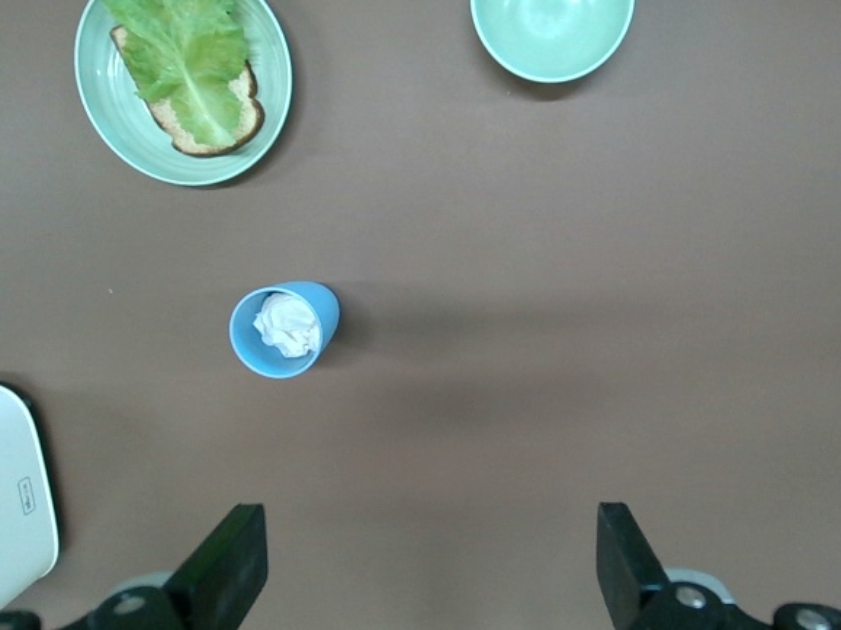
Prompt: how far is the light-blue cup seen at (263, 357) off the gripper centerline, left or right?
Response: 7 inches left

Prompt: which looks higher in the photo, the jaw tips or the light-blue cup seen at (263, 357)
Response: the light-blue cup seen at (263, 357)

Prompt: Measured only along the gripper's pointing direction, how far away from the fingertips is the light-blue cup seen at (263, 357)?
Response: 13 inches

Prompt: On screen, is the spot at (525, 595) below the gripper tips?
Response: yes

